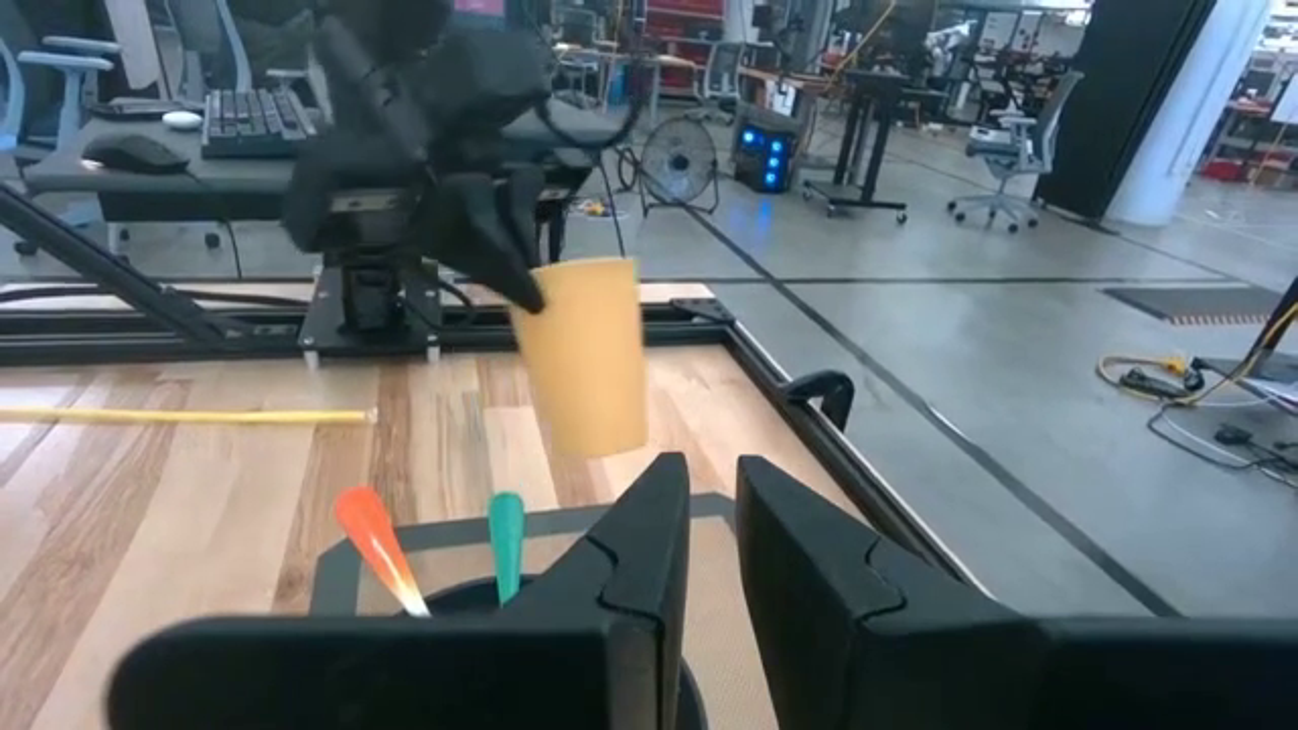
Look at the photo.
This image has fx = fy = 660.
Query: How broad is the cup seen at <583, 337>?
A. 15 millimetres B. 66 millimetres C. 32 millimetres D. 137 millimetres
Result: B
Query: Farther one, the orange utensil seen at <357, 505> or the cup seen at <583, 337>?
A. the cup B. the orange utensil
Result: A
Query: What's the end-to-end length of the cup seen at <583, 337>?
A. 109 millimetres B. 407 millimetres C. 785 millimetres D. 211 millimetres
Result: A
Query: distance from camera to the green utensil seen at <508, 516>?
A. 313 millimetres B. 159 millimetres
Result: A
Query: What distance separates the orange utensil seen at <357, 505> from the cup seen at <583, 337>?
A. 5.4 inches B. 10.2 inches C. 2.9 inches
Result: A
